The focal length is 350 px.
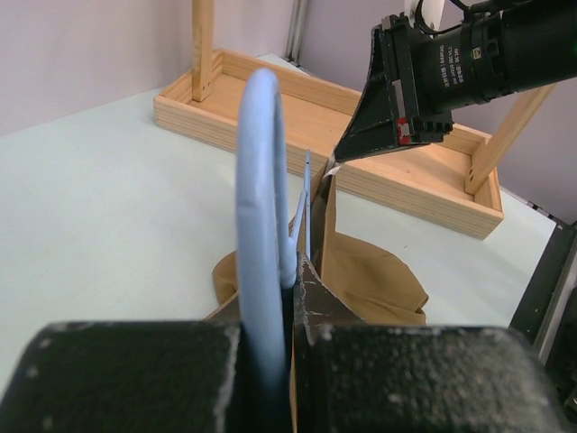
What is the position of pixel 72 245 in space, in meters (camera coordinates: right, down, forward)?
(-0.265, 0.032, 0.422)

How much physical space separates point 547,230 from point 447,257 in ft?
0.756

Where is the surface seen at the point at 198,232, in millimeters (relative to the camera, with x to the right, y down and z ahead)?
(-123, 17, 468)

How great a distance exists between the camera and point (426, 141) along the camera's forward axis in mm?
286

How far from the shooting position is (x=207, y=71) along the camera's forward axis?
0.637 m

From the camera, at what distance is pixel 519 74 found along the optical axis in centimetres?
23.2

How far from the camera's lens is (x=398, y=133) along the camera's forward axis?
0.281 meters

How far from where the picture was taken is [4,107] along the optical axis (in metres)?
0.502

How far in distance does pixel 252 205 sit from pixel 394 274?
385mm

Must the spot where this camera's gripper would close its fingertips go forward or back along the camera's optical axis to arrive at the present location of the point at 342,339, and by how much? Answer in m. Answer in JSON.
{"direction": "back", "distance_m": 0.115}

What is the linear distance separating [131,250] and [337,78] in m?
0.656

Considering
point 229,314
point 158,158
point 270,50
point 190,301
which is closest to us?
point 229,314

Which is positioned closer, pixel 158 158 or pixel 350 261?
pixel 350 261

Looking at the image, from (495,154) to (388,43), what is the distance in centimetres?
37.9

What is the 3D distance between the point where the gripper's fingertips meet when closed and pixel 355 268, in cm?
28.9

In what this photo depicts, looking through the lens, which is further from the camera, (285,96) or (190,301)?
(285,96)

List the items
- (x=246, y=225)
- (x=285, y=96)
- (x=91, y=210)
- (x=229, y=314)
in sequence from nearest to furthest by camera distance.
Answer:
(x=246, y=225) → (x=229, y=314) → (x=91, y=210) → (x=285, y=96)

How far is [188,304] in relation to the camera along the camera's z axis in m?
0.399

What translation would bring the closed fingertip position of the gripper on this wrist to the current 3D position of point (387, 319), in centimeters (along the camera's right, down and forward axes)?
(11.0, 9.6, 24.8)

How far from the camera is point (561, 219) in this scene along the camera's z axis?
2.210ft

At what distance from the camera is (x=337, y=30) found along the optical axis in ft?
2.633

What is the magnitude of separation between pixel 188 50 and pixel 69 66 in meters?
0.224

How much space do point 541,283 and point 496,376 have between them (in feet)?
1.978

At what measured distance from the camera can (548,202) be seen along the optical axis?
68.0 cm

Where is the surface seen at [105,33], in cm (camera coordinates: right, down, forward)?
(-29.2, -28.9, 54.5)

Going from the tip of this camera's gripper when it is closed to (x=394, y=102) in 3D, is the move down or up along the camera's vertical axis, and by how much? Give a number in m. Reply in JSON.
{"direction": "up", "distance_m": 0.110}

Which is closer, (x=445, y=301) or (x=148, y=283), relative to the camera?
(x=148, y=283)
